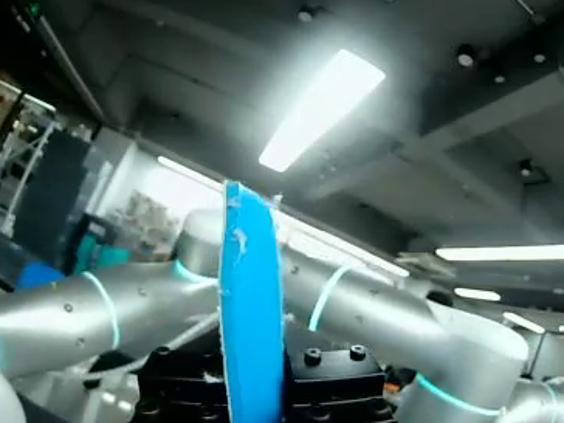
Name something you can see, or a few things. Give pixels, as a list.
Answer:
- insole (251,352)

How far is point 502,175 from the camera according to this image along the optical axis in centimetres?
273.9

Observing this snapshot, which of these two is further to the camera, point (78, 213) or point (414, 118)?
point (414, 118)

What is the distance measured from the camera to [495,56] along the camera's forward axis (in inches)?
64.13

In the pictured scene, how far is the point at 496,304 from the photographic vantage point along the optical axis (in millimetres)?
4773

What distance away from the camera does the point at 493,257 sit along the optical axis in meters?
3.439

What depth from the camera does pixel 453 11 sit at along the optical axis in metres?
1.508

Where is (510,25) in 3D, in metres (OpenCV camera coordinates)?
(1.381, -1.078, 1.353)

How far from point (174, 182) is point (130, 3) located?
2.777 meters

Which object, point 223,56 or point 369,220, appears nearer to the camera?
point 223,56

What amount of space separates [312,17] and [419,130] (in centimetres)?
123.8

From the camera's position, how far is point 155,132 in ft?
14.639

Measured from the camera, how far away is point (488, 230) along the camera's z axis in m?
3.581

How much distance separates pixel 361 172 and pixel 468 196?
121.6 cm

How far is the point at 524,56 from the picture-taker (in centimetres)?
139.1

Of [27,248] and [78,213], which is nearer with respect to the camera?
[27,248]

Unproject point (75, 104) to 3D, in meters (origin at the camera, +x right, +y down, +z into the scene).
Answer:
(-3.154, -1.642, 4.115)

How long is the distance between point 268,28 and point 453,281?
189.94 inches
